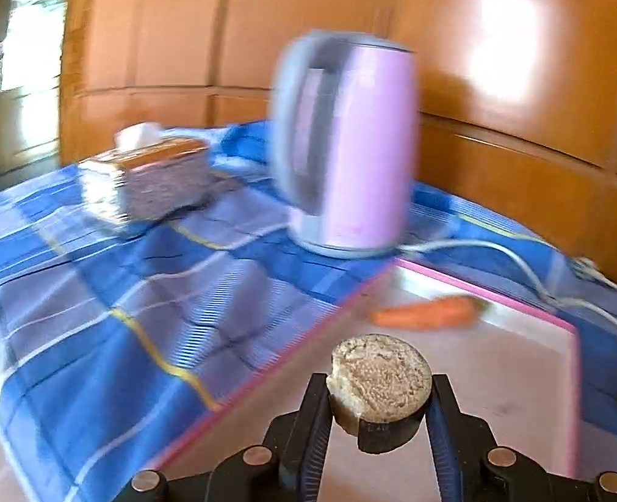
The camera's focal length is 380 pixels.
The camera's distance to pixel x=545, y=84 comes out to four hundred sixteen millimetres.
The distance from pixel x=555, y=330 to pixel x=90, y=336 is four hundred twelve millimetres.
In this image, the depth of pixel x=90, y=336 is roughly two hundred seventy-six millimetres.
